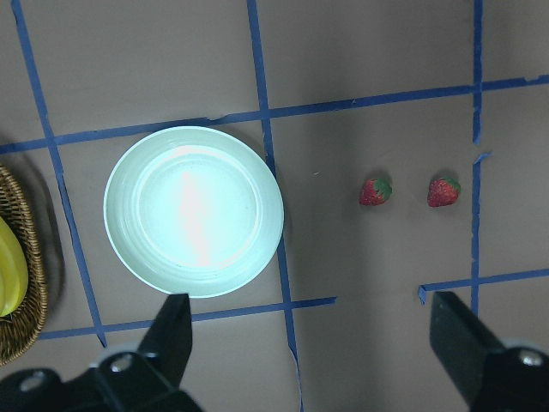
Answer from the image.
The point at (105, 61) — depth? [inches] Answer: 16.7
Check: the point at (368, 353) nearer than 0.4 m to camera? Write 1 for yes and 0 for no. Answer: 0
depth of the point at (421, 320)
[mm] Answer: 518
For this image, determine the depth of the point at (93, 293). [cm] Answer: 49.0
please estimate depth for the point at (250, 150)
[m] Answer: 0.425
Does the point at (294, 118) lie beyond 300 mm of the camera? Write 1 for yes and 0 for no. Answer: 1
